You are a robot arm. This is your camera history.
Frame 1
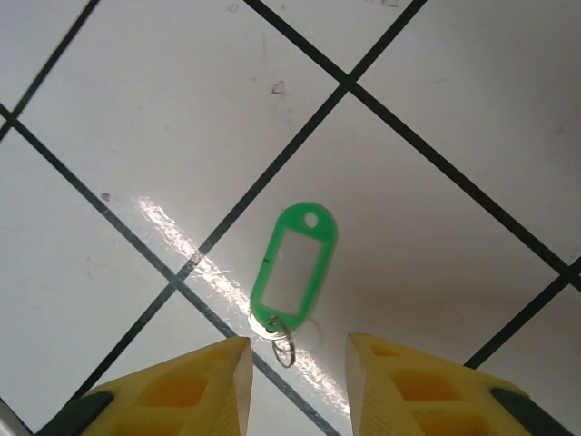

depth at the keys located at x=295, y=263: 13.4 centimetres
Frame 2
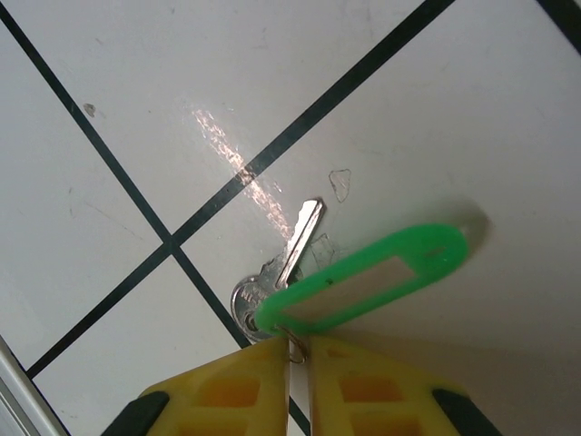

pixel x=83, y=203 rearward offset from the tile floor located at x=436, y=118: 4.0 centimetres
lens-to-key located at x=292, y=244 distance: 8.9 centimetres
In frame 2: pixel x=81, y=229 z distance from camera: 11.4 centimetres
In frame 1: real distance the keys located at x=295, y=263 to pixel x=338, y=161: 4.1 centimetres
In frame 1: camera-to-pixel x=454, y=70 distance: 12.2 centimetres
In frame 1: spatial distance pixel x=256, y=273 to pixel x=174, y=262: 3.4 centimetres
